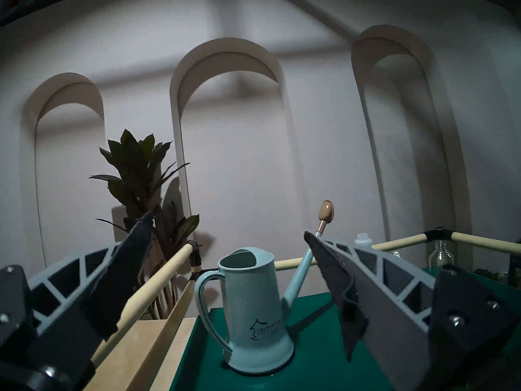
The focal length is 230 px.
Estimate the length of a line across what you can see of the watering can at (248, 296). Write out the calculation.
Physical size ≈ 23.5 cm
Edge pixels: (234, 369), (258, 248)
Apparent size = √((258 - 234)² + (369 - 248)²) = 123 px
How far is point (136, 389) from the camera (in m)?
0.233
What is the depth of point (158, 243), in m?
1.378
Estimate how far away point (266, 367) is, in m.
0.375
